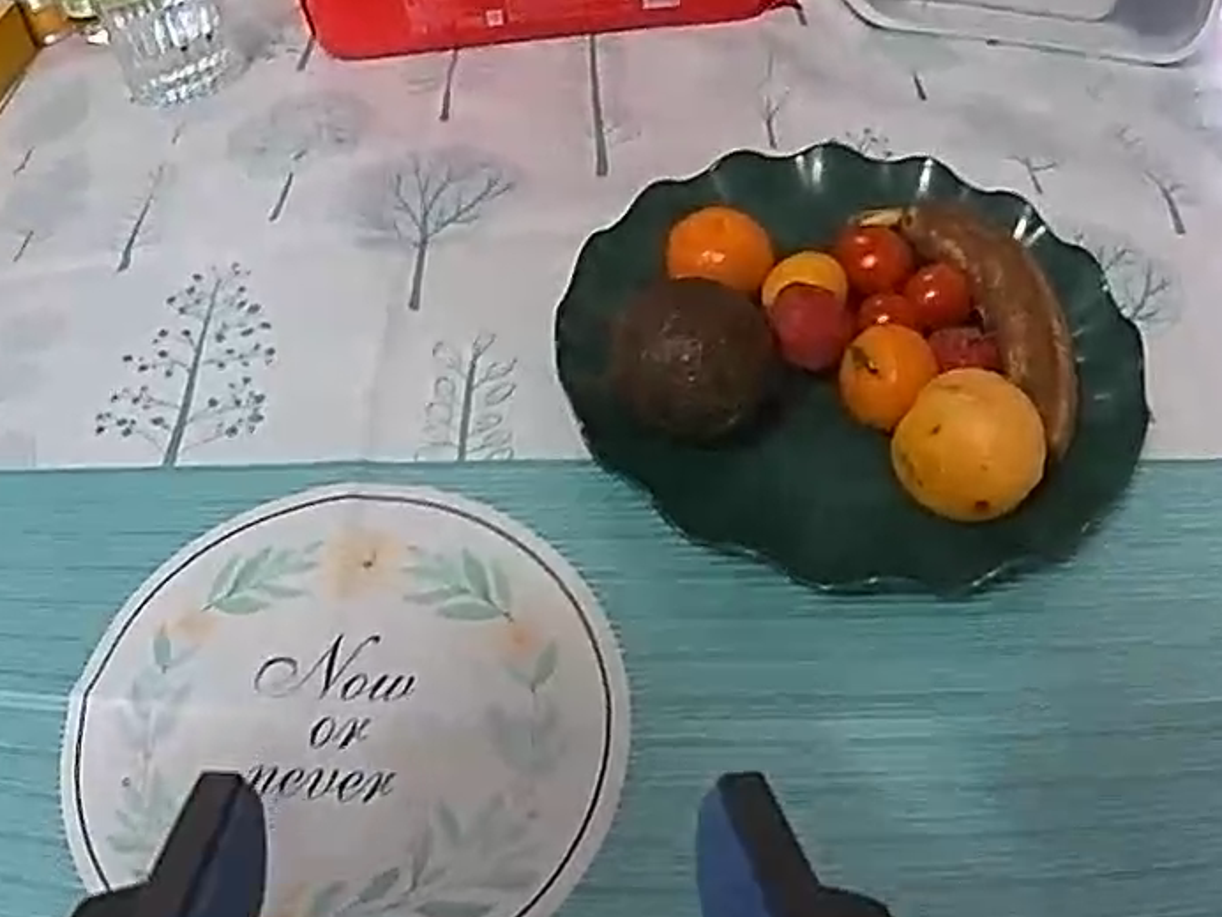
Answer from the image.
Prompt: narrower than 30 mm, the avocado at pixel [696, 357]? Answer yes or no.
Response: no

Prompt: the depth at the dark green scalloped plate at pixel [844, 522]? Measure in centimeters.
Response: 37.6 cm

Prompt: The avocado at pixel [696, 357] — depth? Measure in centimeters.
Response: 37.1 cm

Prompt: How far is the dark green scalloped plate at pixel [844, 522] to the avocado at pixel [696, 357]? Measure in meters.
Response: 0.081 m

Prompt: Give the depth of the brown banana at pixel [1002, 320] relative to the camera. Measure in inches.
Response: 15.3 in

